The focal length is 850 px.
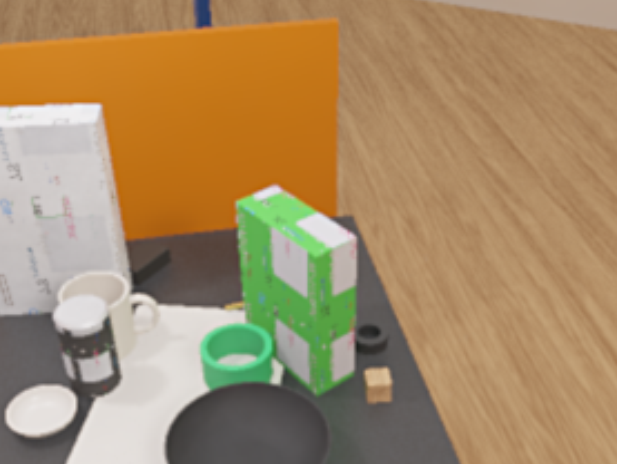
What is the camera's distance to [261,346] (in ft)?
3.662

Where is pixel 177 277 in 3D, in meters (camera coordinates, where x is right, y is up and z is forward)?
(-0.201, -0.070, 1.298)

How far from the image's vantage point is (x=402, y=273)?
7.788 feet

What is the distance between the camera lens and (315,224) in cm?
101.4

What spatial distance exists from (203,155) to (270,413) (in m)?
0.629

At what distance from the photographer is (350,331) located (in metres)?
1.061

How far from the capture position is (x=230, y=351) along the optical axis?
1140 millimetres

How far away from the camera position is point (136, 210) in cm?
155.8

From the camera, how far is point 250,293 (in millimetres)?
1120

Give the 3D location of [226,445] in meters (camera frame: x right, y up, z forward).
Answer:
(-0.099, -0.254, 1.001)

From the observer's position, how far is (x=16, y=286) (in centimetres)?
120.0

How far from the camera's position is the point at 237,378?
1.056m

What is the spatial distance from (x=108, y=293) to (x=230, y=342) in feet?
0.617

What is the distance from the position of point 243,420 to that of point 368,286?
0.334m

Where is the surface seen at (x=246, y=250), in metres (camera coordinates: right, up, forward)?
(-0.080, -0.025, 1.087)

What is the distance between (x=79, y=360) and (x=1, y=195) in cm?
25.2
